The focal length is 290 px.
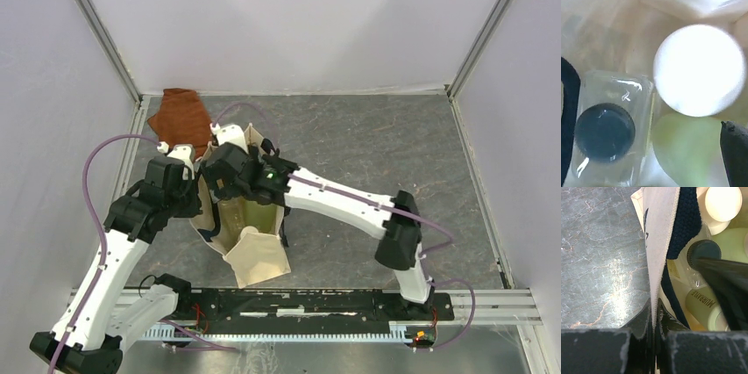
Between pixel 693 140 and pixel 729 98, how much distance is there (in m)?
0.050

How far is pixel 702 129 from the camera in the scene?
0.225m

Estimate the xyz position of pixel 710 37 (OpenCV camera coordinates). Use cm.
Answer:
(3.6, -3.6, 19.1)

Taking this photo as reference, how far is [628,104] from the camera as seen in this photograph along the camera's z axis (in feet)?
0.615

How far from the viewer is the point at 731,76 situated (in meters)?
0.188

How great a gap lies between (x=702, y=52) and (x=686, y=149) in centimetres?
7.8

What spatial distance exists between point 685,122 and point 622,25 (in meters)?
0.158

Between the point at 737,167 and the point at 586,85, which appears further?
the point at 586,85

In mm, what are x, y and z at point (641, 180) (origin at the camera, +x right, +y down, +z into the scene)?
(-16, 102, 342)

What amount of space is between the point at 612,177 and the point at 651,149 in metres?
0.153

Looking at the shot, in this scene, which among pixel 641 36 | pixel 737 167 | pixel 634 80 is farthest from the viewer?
pixel 641 36

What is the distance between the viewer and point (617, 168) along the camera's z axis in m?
0.185

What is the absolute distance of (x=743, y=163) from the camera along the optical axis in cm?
12.0

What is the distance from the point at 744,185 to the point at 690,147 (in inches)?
4.15

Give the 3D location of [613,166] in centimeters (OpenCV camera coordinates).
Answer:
(-2.6, 4.6, 18.3)

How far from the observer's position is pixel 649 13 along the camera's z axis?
0.344m

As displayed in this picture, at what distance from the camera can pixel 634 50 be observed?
1.132 ft

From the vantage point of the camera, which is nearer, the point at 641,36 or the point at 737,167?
the point at 737,167

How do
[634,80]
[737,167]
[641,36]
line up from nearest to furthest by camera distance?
[737,167] < [634,80] < [641,36]

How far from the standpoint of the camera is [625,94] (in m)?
0.189

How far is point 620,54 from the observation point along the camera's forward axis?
13.63 inches

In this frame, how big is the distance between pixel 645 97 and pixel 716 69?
48mm
